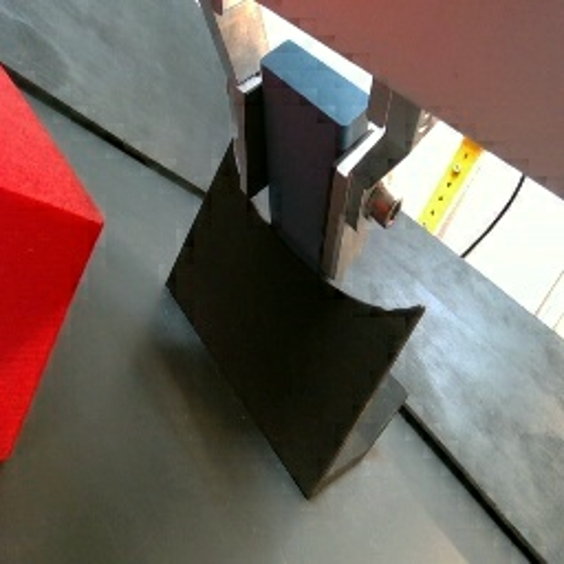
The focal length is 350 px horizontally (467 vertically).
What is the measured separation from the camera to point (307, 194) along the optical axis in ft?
0.45

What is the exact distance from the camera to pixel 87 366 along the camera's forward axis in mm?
113

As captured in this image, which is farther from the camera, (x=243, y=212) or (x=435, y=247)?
(x=435, y=247)

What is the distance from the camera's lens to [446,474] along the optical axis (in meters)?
0.29

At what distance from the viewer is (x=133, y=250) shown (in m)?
0.20

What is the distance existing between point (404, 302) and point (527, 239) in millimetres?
247

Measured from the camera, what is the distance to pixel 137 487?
94 mm

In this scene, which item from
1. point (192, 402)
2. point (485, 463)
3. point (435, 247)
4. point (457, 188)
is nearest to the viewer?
point (192, 402)

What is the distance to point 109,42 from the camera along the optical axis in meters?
0.35

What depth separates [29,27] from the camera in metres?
0.29

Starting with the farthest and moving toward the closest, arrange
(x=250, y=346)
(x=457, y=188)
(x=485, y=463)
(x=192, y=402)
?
(x=457, y=188) → (x=485, y=463) → (x=250, y=346) → (x=192, y=402)

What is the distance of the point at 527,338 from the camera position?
0.38 m

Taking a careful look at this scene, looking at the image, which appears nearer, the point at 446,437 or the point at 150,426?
the point at 150,426

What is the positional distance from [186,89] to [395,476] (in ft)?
1.33

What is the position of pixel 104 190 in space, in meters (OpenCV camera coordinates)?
(-0.122, -0.050, 0.246)

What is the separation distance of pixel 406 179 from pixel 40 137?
1.906ft

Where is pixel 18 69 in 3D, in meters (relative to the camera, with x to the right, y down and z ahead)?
(-0.210, -0.132, 0.280)

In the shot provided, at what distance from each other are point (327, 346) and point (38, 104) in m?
0.30

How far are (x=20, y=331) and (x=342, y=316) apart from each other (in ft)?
0.36

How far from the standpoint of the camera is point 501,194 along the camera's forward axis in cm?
52.8

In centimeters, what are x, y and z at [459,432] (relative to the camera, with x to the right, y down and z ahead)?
(17.3, 10.5, 32.2)

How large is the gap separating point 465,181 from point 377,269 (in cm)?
23.9

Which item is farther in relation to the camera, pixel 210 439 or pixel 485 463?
pixel 485 463
